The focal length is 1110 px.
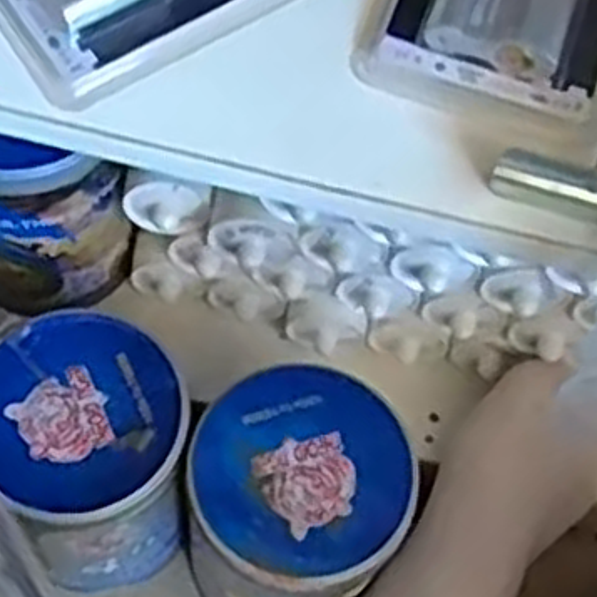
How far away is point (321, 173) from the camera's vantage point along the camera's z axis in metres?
0.404

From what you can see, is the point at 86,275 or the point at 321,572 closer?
the point at 321,572

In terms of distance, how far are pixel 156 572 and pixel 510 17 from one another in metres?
0.416

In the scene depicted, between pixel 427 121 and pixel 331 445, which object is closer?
pixel 427 121

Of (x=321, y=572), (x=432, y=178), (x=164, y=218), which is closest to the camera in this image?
(x=432, y=178)

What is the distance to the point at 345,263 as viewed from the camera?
0.597 metres

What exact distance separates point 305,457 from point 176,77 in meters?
0.222

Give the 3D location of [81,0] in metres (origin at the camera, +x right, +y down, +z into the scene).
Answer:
(-0.079, -0.107, 0.397)

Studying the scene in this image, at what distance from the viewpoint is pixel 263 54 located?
1.369ft

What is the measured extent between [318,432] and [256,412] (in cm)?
3.3

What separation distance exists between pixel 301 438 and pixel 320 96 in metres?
0.206

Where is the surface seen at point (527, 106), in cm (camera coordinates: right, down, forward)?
(8.4, -7.0, 40.9)

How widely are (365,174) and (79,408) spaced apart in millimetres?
231

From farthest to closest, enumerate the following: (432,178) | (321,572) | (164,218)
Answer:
(164,218) > (321,572) > (432,178)

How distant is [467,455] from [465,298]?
8.8 centimetres

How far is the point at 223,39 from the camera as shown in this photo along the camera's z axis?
41.8cm

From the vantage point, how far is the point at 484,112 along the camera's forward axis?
40.8 centimetres

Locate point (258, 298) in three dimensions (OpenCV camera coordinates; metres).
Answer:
(-0.024, 0.000, 0.668)

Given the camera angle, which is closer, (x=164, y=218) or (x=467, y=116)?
(x=467, y=116)

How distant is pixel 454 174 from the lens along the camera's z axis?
15.80 inches

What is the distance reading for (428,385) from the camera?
682mm

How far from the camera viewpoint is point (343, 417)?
564mm

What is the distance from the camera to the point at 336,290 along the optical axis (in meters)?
0.641
